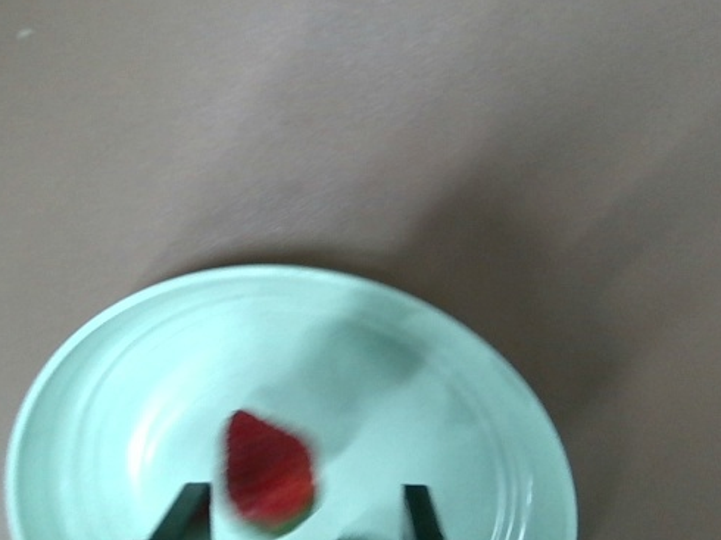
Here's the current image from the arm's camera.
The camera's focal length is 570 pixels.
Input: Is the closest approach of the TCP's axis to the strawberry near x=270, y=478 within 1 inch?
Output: yes
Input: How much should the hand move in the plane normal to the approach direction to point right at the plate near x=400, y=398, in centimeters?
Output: 3.1 to the right / 2.4 up
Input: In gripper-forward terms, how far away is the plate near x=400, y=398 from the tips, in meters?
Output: 0.039
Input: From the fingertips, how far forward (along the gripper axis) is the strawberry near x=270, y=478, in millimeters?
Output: 18
